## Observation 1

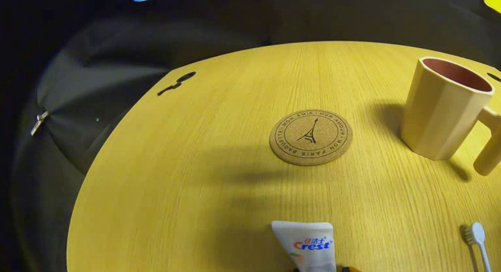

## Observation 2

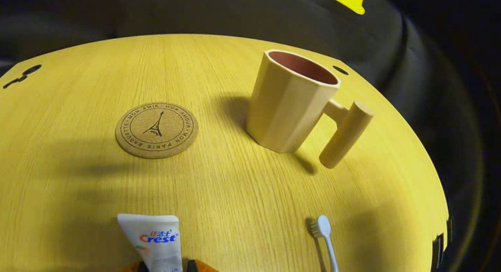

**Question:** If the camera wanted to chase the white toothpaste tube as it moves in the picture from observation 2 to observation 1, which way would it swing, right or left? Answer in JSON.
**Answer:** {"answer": "right"}

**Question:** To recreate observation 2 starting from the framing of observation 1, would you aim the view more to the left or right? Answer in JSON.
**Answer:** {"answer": "right"}

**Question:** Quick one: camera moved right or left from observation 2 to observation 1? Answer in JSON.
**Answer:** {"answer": "left"}

